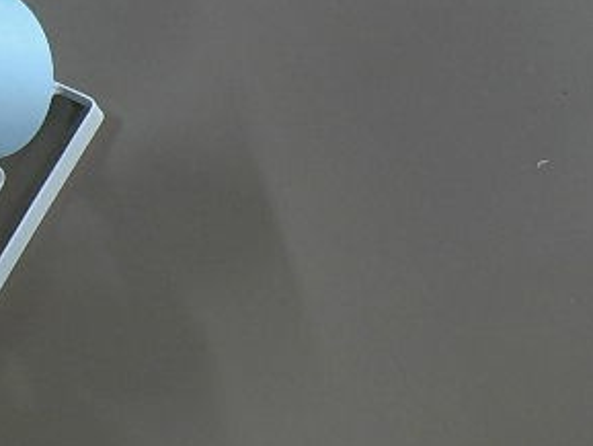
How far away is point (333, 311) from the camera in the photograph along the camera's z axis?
1.590 feet

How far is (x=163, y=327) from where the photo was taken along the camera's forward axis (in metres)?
0.49

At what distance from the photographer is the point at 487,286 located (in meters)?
0.48

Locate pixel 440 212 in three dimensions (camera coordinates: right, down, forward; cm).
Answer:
(7.5, -0.6, 49.6)

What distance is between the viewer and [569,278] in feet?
1.55

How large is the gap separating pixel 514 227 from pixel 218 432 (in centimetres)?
18.2

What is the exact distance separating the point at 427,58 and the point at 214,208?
0.14 m

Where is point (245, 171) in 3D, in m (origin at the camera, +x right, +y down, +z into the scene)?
(-0.027, -0.027, 0.520)

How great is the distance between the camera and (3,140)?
44.6 centimetres

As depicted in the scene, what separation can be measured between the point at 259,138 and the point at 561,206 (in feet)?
0.54

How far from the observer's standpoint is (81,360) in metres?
0.49

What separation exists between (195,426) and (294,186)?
13.5 cm

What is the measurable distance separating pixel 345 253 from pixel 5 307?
0.18 metres

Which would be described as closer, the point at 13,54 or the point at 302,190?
the point at 13,54

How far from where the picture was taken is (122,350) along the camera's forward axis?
0.49 meters

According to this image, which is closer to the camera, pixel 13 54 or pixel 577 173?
pixel 13 54

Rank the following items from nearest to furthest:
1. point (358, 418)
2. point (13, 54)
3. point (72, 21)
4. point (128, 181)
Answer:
point (13, 54) → point (358, 418) → point (128, 181) → point (72, 21)

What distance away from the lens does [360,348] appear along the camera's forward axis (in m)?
0.47

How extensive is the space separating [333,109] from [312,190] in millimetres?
48

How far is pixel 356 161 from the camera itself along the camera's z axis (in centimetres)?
51.3

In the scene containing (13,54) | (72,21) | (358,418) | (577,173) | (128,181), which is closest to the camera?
(13,54)

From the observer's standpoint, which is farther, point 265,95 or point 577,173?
point 265,95

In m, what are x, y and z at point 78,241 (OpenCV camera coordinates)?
(-0.112, 0.010, 0.518)
